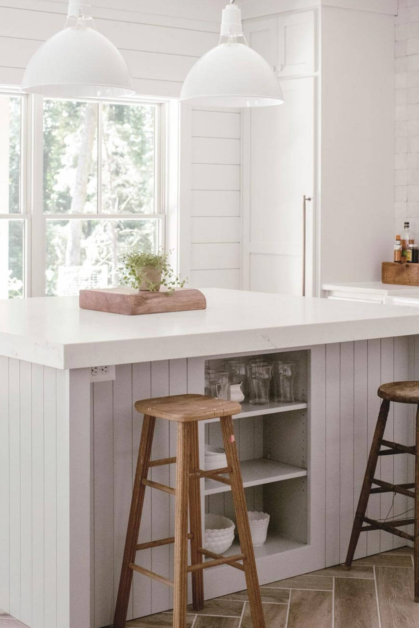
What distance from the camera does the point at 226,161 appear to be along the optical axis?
6509mm

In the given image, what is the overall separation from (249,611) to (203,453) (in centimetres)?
53

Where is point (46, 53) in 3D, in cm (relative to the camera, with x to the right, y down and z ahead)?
(-58, -92, 348)

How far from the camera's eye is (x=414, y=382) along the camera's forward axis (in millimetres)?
3747

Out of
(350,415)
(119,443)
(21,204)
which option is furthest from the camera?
(21,204)

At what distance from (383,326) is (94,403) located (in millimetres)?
1151

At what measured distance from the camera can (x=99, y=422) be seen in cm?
319

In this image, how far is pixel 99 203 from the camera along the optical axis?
19.9ft

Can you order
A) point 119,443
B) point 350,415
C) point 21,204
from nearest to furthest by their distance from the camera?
point 119,443
point 350,415
point 21,204

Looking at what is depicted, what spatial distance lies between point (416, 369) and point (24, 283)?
103 inches

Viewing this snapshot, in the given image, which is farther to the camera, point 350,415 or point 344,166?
point 344,166

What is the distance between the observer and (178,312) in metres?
3.84

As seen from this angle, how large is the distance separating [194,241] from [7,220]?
1.28 m

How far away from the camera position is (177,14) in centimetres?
613

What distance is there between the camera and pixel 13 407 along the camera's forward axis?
10.7ft

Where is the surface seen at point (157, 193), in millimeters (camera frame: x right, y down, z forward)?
(-331, -768, 6337)

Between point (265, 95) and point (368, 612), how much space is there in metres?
1.93

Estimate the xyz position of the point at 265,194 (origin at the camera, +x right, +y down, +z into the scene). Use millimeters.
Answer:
(357, -765, 6380)

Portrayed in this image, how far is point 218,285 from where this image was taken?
6544 millimetres

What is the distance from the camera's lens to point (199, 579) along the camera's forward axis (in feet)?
10.9

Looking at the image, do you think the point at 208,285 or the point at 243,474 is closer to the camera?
the point at 243,474

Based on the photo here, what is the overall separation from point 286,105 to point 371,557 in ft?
10.4

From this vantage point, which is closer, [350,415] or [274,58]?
[350,415]
